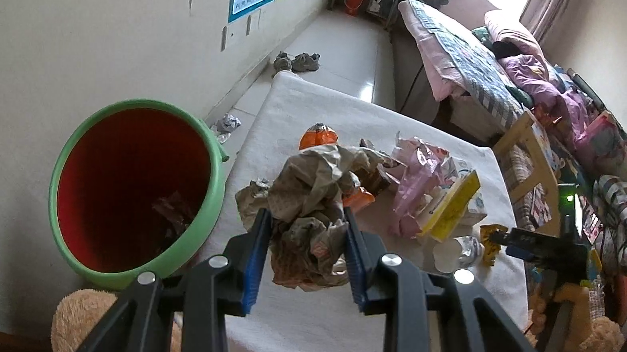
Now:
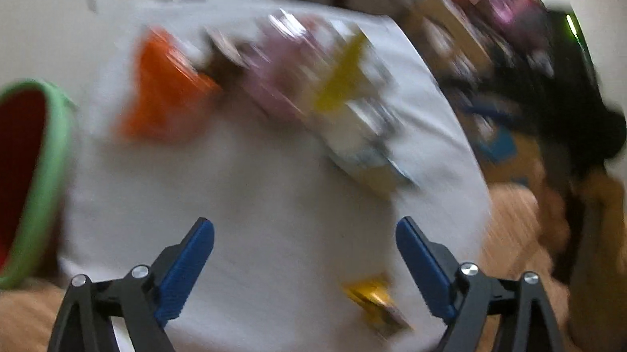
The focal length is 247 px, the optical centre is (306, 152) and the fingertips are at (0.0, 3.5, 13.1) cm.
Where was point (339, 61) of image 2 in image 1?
[453, 193]
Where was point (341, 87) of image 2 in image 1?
[452, 217]
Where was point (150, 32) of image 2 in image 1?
[321, 129]
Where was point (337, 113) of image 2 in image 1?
[446, 239]
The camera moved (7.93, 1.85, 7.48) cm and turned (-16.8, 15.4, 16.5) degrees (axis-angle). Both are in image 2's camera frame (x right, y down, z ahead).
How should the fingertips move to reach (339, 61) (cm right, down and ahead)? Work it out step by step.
Match in image 1: (453, 193)
Lens distortion: too large to triangulate
Estimated depth ≈ 23.5 cm
Right of the camera ≈ 3.3 cm
Down from the camera ≈ -9.2 cm
Offset = (right, down, depth) − fingertips = (3.3, -9.2, 23.5) − (0.0, 3.5, 13.1) = (3.3, -12.7, 10.4) cm
Would closing now pinch that exact spot? no
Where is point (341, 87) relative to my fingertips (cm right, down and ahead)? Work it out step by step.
Match in image 1: (452, 217)
Lens distortion: too large to triangulate
Estimated depth ≈ 24.0 cm
Right of the camera ≈ 3.5 cm
Down from the camera ≈ -6.6 cm
Offset = (right, down, depth) − fingertips = (3.5, -6.6, 24.0) − (0.0, 3.5, 13.1) = (3.5, -10.1, 10.9) cm
Would closing now pinch that exact spot? no
